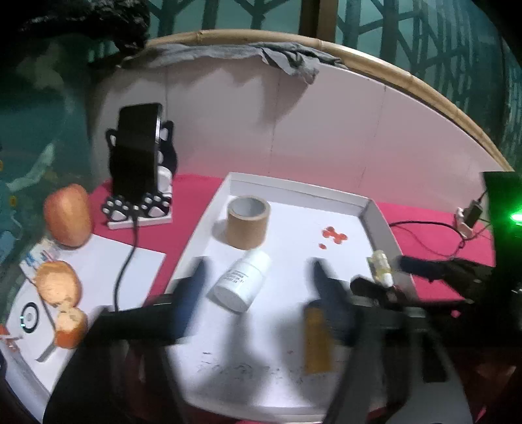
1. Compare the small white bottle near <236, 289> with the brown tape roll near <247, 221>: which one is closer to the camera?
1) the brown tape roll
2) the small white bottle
2
